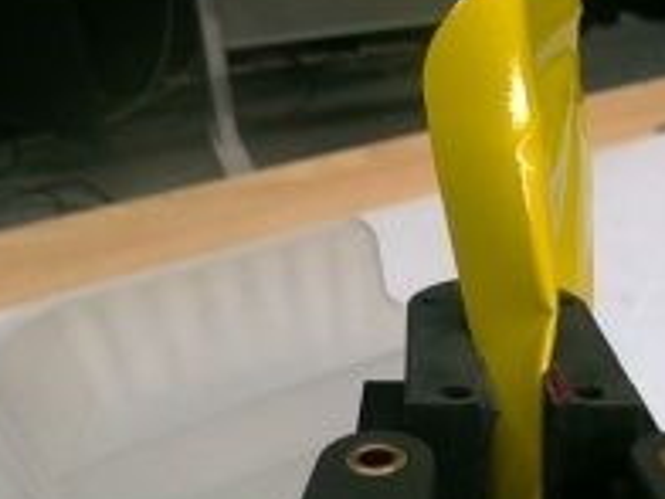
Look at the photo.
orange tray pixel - not found
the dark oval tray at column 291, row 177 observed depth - not in this picture
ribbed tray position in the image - column 191, row 354
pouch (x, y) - column 520, row 185
